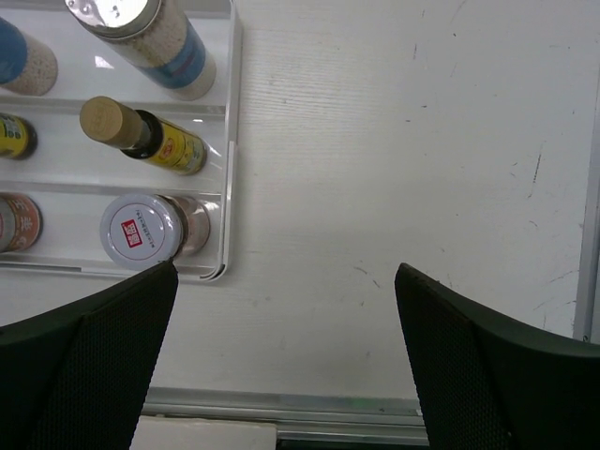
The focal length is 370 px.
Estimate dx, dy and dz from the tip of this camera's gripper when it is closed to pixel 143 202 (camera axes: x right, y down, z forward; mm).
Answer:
(-114, -38, 131)

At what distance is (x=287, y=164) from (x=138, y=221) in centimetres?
16.1

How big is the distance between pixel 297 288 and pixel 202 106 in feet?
0.692

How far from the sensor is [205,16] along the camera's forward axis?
14.32 inches

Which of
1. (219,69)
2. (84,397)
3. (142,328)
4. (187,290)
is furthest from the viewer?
(187,290)

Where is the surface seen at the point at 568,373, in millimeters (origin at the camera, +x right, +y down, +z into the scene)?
(40, 21, 54)

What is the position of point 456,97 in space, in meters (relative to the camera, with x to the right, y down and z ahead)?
(0.158, -0.136, 0.370)

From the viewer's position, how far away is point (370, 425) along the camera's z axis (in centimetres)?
40.6

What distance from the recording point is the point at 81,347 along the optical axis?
86 millimetres

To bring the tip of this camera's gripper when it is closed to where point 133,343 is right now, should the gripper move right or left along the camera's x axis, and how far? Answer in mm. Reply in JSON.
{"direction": "left", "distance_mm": 45}

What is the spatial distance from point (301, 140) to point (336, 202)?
0.074 metres

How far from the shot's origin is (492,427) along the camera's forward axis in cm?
7.5

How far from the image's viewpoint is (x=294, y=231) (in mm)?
385

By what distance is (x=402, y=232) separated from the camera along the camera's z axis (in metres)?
0.383

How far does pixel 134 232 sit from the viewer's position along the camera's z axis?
0.926 feet

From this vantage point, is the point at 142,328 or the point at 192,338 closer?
the point at 142,328

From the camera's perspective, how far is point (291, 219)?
1.261 ft

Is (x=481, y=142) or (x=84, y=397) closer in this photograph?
(x=84, y=397)

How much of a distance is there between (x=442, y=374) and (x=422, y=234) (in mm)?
297

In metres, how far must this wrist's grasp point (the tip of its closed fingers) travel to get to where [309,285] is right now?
0.244

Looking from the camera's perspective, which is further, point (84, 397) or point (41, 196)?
point (41, 196)

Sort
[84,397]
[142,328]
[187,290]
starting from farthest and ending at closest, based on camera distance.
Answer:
1. [187,290]
2. [142,328]
3. [84,397]

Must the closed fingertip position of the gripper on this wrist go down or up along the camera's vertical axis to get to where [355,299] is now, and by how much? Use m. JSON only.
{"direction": "down", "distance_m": 0.057}

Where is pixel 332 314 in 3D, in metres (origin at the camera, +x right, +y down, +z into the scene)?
(0.034, 0.089, 0.392)

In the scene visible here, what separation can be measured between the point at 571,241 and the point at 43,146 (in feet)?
1.833

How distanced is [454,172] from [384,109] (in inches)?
3.79

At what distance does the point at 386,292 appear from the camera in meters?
0.389
